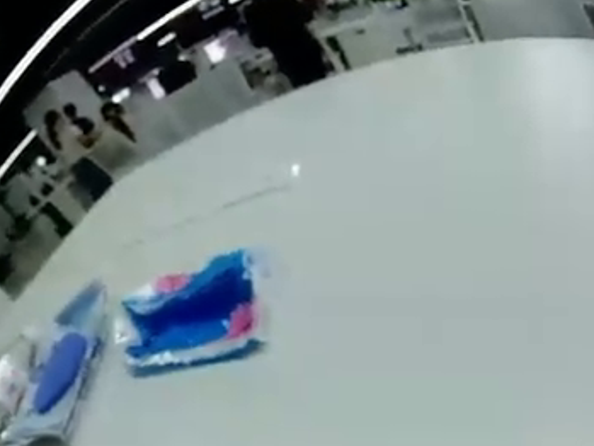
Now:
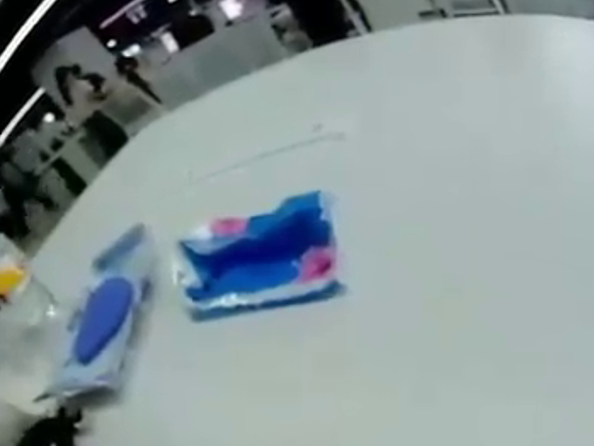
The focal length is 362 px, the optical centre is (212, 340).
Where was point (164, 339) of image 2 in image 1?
[108, 393]
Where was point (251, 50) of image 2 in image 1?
[230, 95]
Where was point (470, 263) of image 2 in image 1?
[395, 312]
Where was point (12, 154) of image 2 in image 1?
[4, 196]
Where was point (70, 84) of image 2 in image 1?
[59, 128]
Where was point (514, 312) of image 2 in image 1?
[438, 361]
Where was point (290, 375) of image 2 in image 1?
[208, 431]
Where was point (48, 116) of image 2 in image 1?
[39, 160]
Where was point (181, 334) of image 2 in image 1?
[122, 390]
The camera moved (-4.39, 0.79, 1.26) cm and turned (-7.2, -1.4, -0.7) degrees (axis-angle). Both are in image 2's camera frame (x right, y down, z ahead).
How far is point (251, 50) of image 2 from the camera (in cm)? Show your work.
Match in image 1: (230, 95)
Lens distortion: too large to triangulate
Estimated depth ~ 80.4 cm
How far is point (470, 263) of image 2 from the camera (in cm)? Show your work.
Match in image 1: (395, 312)
Lens distortion: too large to triangulate
Estimated depth ~ 17.7 cm
